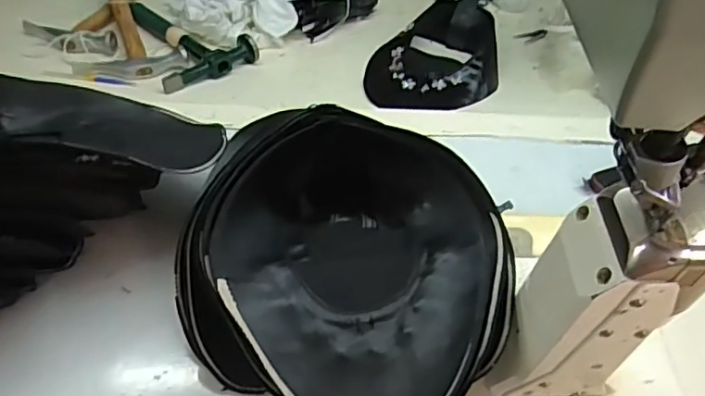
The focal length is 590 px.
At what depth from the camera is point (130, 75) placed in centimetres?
75.7

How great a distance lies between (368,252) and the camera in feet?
1.371

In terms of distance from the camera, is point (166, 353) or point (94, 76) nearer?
point (166, 353)

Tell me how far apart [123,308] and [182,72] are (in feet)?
1.333

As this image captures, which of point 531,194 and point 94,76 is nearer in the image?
point 531,194

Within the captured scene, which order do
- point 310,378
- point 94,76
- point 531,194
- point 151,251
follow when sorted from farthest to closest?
point 94,76
point 531,194
point 151,251
point 310,378

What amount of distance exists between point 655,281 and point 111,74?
0.692 meters

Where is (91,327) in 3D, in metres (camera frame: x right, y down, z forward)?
(-0.186, 0.092, 0.419)

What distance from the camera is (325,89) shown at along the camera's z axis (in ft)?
2.591

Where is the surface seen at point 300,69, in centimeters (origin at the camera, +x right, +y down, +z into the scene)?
(-7.2, -17.9, 82.6)

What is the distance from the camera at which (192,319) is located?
15.79 inches

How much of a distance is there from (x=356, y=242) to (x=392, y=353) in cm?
9.8

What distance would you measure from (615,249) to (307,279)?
199 millimetres

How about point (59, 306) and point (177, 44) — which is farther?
point (177, 44)

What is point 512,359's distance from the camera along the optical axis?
372 mm

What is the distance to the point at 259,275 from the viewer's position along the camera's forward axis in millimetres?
393

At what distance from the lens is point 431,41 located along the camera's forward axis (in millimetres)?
881

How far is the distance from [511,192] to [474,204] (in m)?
0.151

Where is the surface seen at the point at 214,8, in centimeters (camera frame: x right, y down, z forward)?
(-18.9, -26.0, 81.4)

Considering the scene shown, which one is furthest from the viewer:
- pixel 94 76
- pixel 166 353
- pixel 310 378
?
pixel 94 76

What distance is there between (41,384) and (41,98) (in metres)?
0.249

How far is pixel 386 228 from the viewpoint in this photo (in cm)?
44.5

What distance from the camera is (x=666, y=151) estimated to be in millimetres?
232
